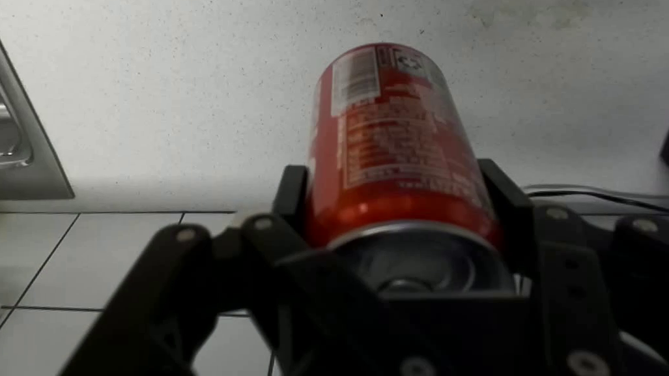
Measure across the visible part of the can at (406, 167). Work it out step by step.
True size ≈ 5.1 cm
Edges: (309, 169), (478, 166)
Size in the image = sqrt((478 - 309)^2 + (169 - 166)^2) = 169 px
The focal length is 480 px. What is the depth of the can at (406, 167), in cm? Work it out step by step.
Depth = focal length * true size / size in the image = 480 * 5.1 / 169 = 14.5 cm
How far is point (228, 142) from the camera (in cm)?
74.8
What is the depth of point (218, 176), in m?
0.79
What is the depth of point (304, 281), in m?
0.09
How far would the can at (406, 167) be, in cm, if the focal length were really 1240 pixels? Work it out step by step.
Depth = focal length * true size / size in the image = 1240 * 5.1 / 169 = 37.4 cm
